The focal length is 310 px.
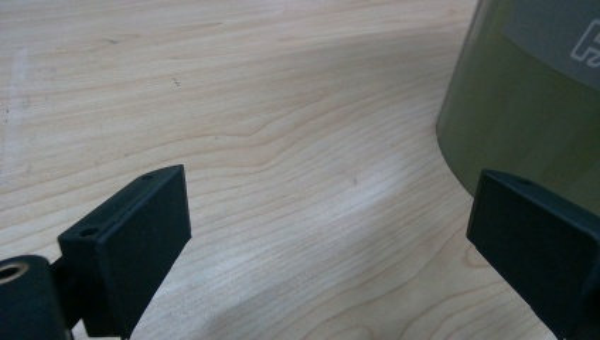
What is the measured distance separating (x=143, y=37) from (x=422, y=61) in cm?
23.6

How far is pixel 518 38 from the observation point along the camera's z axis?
106 mm

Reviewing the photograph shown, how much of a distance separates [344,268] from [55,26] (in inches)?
12.40

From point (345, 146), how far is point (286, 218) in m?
0.061

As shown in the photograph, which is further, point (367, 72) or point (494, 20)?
point (367, 72)

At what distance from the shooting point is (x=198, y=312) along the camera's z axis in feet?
0.371

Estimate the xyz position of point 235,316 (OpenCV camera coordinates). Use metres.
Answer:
(-0.024, 0.054, 0.113)

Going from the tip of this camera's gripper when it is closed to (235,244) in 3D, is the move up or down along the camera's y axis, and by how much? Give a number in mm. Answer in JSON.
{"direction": "down", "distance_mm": 24}

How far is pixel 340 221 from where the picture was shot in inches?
5.64

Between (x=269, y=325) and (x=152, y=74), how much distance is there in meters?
0.192

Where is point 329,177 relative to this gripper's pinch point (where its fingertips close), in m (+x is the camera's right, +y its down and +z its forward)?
(0.006, -0.004, 0.048)

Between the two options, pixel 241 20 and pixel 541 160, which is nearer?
pixel 541 160

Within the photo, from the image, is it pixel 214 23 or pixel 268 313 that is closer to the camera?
pixel 268 313

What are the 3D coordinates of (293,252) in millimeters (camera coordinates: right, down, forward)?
(-3, 35, 131)

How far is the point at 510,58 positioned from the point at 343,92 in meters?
0.116

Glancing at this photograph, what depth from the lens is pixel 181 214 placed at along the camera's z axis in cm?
9.1

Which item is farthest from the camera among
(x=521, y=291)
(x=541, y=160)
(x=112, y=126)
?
(x=112, y=126)

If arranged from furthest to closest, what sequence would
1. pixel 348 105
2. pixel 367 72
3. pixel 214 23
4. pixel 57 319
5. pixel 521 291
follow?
1. pixel 214 23
2. pixel 367 72
3. pixel 348 105
4. pixel 521 291
5. pixel 57 319

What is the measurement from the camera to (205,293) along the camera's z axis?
4.64 inches

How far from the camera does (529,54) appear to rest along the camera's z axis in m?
0.102

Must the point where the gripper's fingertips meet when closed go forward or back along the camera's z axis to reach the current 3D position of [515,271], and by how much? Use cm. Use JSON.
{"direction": "back", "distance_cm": 3.6}

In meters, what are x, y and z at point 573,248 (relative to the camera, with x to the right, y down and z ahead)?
(0.056, 0.016, 0.063)

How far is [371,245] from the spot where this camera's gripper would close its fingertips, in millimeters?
40

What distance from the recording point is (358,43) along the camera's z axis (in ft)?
0.892

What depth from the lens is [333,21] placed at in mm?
302

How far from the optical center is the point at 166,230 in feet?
0.269

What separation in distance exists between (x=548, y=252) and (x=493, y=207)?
1.8cm
